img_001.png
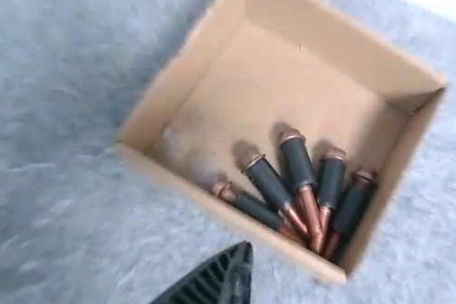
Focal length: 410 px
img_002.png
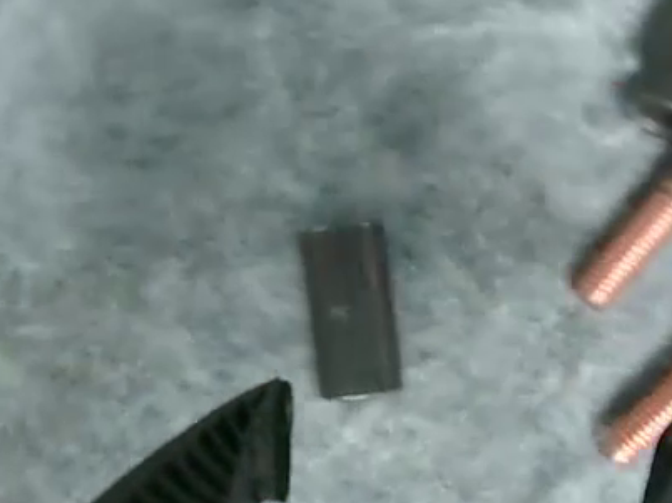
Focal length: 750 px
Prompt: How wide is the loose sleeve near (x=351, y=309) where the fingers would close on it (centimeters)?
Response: 1.6 cm

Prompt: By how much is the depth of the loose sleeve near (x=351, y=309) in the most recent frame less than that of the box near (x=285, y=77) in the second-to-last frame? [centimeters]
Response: 15.4 cm

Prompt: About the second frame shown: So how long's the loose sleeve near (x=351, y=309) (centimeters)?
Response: 3.3 cm

